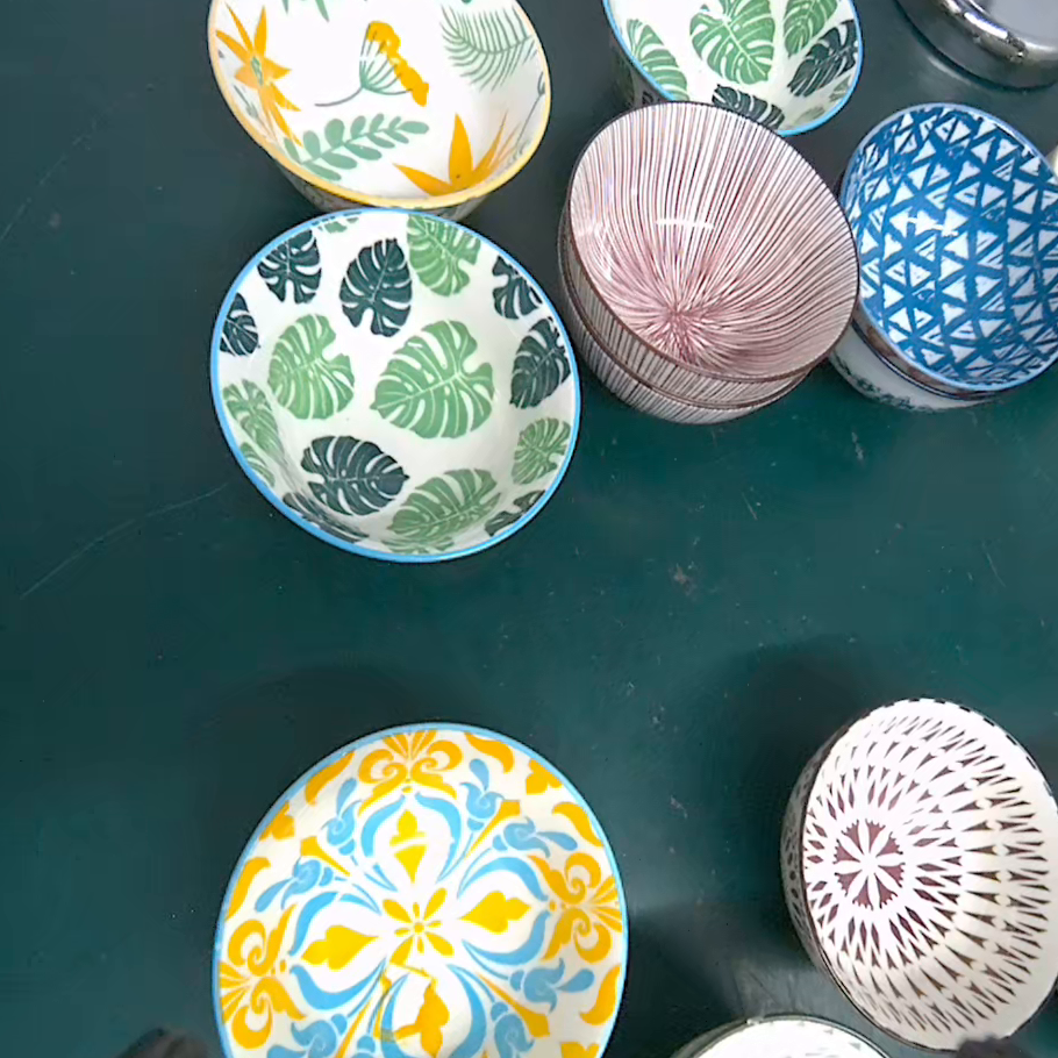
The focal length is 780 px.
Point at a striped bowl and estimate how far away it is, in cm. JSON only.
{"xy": [712, 245], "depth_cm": 32.9}
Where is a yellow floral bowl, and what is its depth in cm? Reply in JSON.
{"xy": [424, 938], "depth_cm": 26.8}
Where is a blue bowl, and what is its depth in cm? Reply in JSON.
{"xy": [959, 212], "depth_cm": 35.7}
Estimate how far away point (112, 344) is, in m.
0.292
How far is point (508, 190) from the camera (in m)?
0.350
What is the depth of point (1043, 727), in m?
0.365
